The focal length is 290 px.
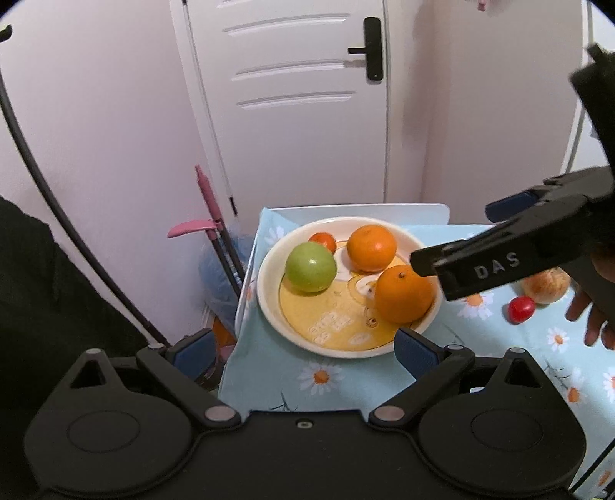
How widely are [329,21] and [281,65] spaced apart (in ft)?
0.886

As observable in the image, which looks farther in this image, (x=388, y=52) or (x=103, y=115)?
(x=388, y=52)

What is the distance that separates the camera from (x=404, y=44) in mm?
832

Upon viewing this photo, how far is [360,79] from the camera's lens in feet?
3.181

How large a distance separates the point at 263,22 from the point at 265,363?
3.863 ft

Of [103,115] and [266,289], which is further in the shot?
[103,115]

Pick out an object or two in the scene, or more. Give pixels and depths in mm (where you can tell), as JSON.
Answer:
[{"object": "green apple", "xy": [311, 267], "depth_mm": 301}, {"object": "daisy tablecloth", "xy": [338, 384], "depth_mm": 257}, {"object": "pale round fruit", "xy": [546, 285], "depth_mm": 247}, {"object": "cream plate", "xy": [269, 308], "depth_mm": 290}, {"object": "red tomato", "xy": [520, 308], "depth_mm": 259}, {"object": "small tangerine", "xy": [324, 240]}]

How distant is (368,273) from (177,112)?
40.75 inches

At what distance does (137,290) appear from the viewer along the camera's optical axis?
75.6cm

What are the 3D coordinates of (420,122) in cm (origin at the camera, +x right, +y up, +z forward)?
(50.7, 63.0, 107.5)

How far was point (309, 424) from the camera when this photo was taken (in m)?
0.060

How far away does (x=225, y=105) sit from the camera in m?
1.065

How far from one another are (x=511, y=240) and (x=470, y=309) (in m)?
0.230

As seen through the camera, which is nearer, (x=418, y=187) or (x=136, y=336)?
(x=136, y=336)

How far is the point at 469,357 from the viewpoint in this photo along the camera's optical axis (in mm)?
83

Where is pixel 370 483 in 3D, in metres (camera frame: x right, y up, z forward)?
(0.012, -0.040, 0.041)

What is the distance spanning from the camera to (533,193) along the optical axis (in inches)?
6.29

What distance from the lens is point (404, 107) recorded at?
1.036 m
